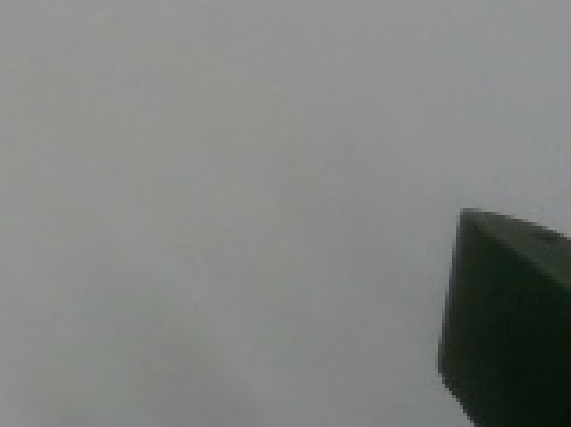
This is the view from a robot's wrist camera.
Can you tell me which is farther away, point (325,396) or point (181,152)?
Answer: point (181,152)
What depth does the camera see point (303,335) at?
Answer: 20.3 cm
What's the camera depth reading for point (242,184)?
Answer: 22.4 cm
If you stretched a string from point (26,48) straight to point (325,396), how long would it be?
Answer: 13.9 cm
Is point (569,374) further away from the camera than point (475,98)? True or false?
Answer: false
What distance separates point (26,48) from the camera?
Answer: 23.7 cm
